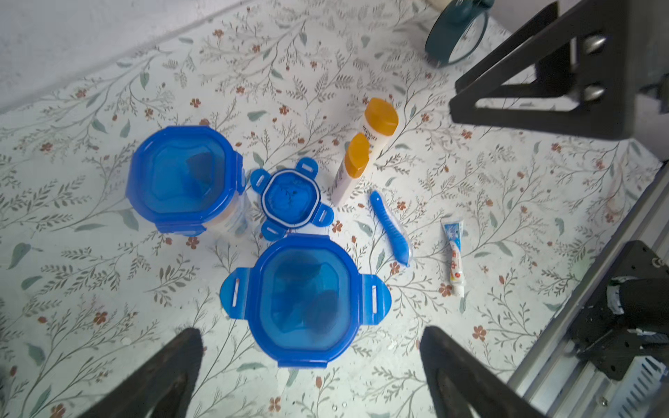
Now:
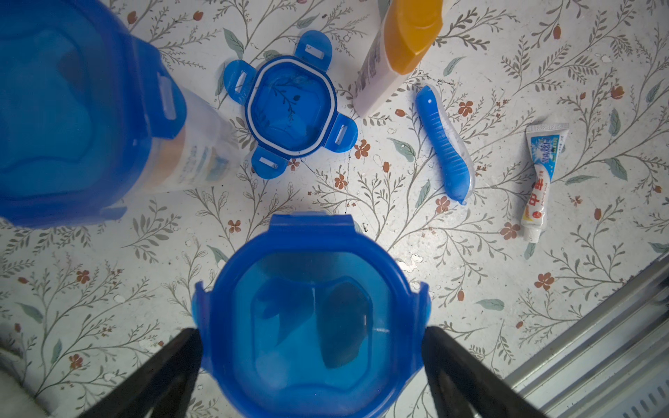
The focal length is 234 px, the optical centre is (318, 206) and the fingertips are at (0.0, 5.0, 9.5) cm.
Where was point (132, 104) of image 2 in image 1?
[232, 176]
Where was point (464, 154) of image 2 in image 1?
[404, 233]
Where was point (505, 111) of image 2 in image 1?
[426, 209]
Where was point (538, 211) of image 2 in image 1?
[458, 272]
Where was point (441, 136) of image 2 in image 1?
[387, 219]
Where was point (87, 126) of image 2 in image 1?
[202, 185]
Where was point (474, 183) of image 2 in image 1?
[413, 253]
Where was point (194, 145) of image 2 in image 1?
[239, 206]
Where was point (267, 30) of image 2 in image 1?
[279, 155]
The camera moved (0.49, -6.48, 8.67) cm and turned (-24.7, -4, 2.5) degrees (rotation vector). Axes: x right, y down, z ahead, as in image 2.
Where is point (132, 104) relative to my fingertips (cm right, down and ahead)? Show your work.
Match in image 1: (232, 176)
Lens distortion: small
With the camera's turn undone = (232, 176) rotated by (24.7, 4, -2.5) degrees = (234, 67)
Disparity in x = 234 − 132 = 102 px
Pixels from centre = 234 − 318 = -84 px
Depth = (focal length × move right − pixels from centre × move ahead) ÷ disparity = (234 × 0.49 − (-84) × 8.67) ÷ 102 = (114.66 − (-728.28)) ÷ 102 = 842.94 ÷ 102 = 8.3 cm
Right of the camera ≈ -6.5 cm
Down from the camera ≈ -3.4 cm
Offset = (right, down, depth) − fingertips = (-6.5, -3.4, 8.3) − (0.0, 5.0, 9.5) = (-6.5, -8.4, -1.2) cm
Would closing now pinch that exact spot? no
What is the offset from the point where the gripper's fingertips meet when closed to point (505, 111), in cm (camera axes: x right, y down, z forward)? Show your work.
Match in image 1: (426, 209)
Lens distortion: small
With the camera's turn undone = (426, 209) rotated by (24.7, 4, -2.5) degrees = (457, 94)
Disparity in x = 457 − 505 = -48 px
Pixels from centre = 457 − 318 = 139 px
Depth = (focal length × move right − pixels from centre × move ahead) ÷ disparity = (234 × 0.49 − 139 × 8.67) ÷ (-48) = (114.66 − 1205.13) ÷ (-48) = -1090.47 ÷ (-48) = 22.7 cm
Right of the camera ≈ 18.2 cm
Down from the camera ≈ -8.7 cm
Offset = (right, down, depth) − fingertips = (18.2, -8.7, 22.7) − (0.0, 5.0, 9.5) = (18.2, -13.7, 13.2) cm
Would closing now pinch that exact spot? no
